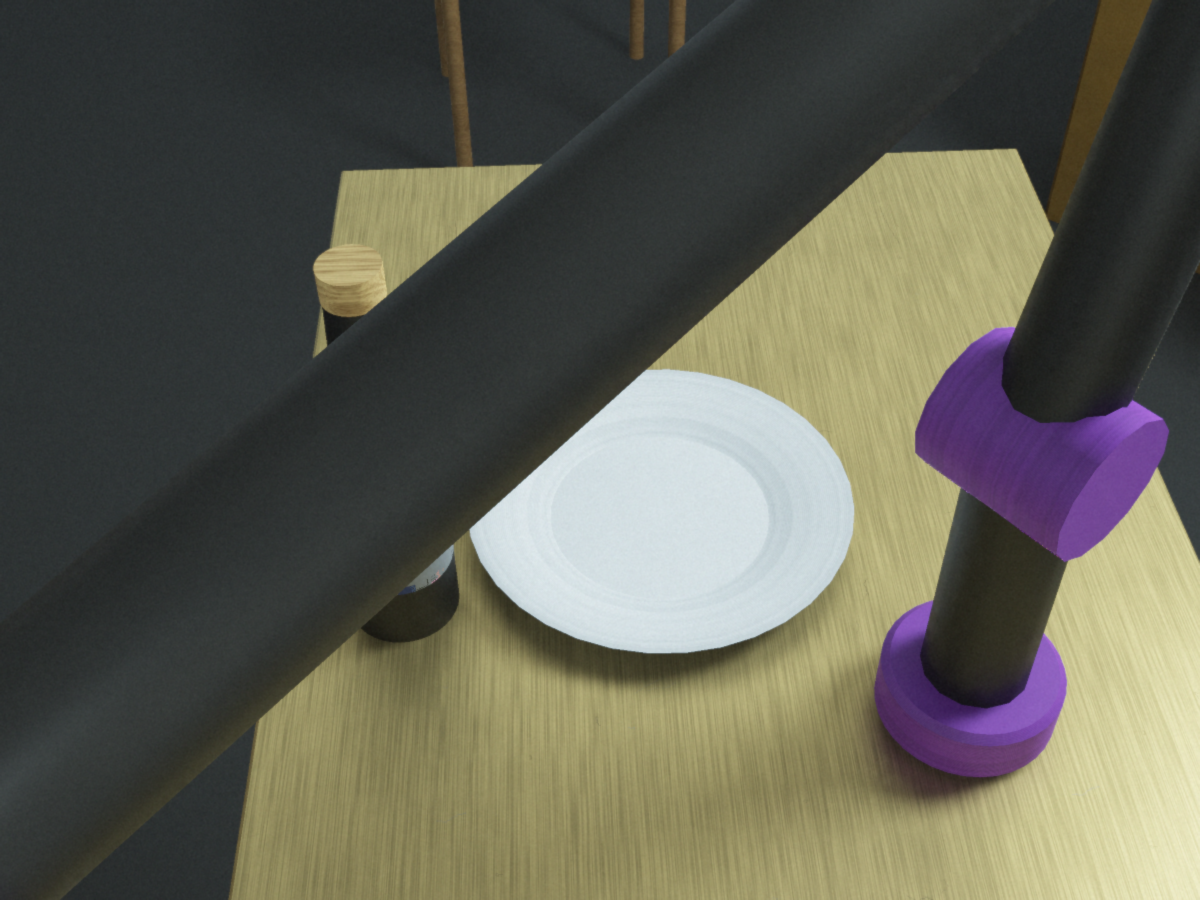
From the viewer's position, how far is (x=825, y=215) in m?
1.036

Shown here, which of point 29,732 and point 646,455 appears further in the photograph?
point 646,455

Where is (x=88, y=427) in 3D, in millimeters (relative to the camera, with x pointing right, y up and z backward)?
(-765, 34, -2129)

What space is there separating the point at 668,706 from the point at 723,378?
23.6 centimetres

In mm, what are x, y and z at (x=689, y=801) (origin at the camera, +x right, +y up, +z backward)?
(44, -172, -695)

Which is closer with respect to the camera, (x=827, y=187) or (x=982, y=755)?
(x=827, y=187)

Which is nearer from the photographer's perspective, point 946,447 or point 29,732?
point 29,732

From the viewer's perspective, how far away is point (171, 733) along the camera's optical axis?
29.4 cm

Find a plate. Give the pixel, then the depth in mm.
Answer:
(674, 519), 821 mm

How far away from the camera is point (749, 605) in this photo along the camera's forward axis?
30.12 inches

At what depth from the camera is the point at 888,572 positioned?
796 mm

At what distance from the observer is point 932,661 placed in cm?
69.2

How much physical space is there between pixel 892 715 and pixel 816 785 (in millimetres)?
51

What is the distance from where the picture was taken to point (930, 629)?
68.9cm

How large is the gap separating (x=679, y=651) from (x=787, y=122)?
448 millimetres

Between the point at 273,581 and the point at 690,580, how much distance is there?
1.667 feet

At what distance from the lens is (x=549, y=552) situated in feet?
2.628

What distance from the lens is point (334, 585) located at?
0.303 meters
